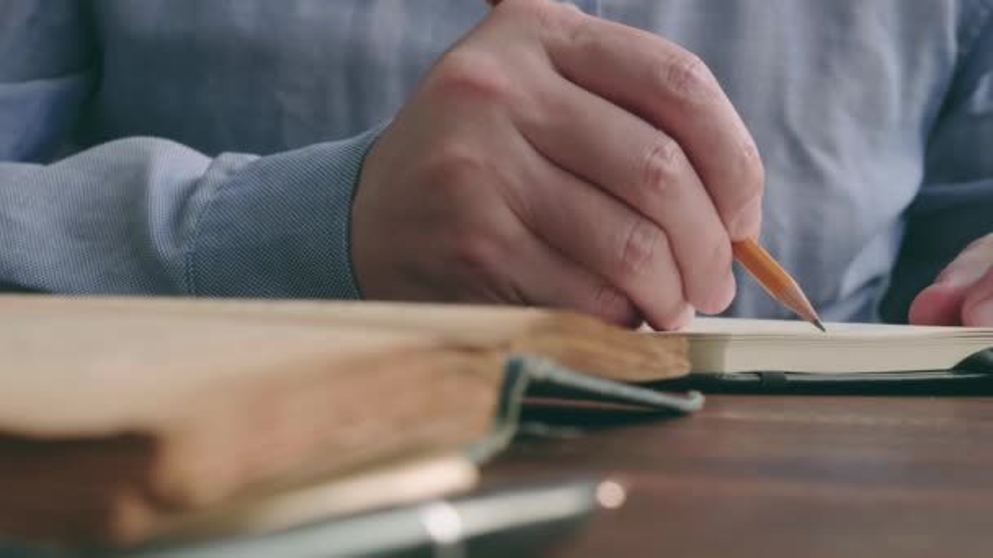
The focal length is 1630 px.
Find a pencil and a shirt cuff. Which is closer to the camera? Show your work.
Pencil: at (774, 279), depth: about 50.4 cm
Shirt cuff: at (278, 224), depth: about 57.3 cm
Comparison: 50.4 < 57.3
Closer to the camera: pencil
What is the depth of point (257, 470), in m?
0.285
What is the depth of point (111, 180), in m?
0.610
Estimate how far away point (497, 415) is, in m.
0.318
